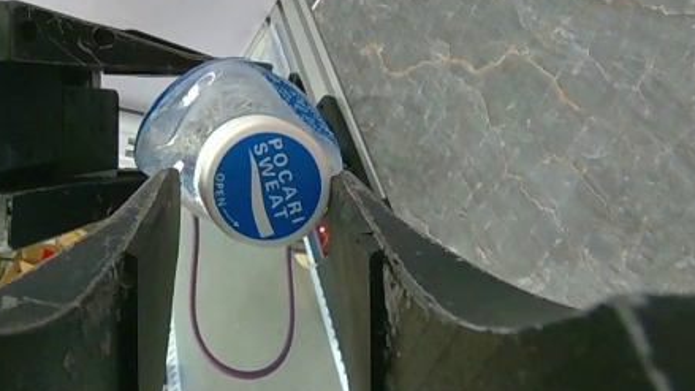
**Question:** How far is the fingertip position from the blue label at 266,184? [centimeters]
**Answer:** 0.8

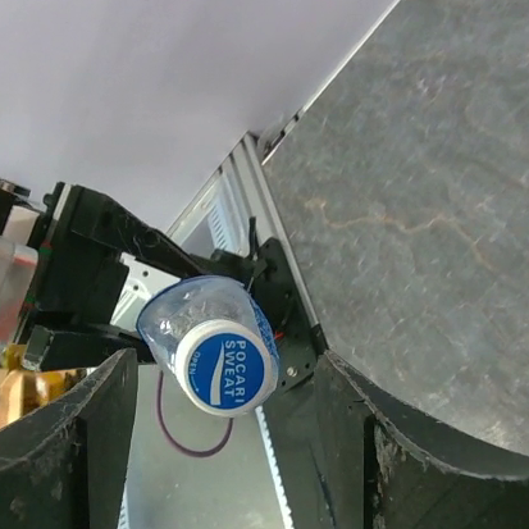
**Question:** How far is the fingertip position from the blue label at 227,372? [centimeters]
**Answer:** 1.2

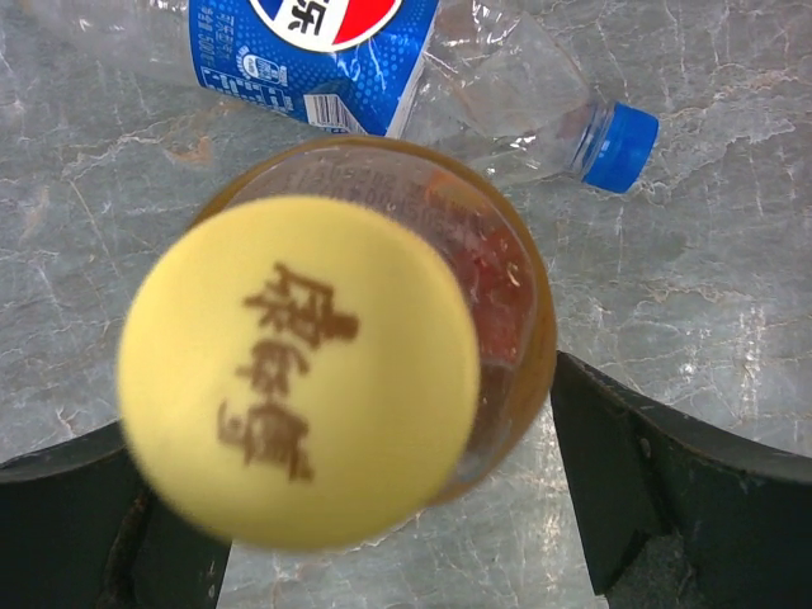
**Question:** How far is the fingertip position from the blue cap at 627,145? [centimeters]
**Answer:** 11.0

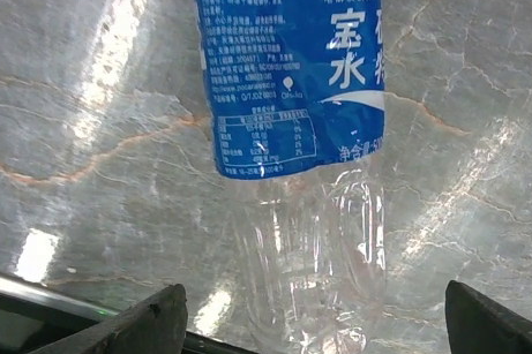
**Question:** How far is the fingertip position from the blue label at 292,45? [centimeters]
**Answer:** 8.3

